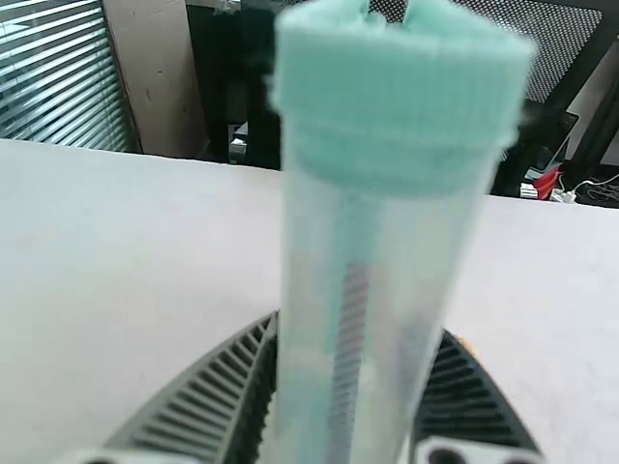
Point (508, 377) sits 11 inches from the camera.
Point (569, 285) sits 14 inches from the camera.
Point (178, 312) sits 12 inches from the camera.
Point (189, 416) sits 3 inches from the camera.
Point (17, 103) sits 28 inches from the camera.
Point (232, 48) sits 54 inches from the camera.
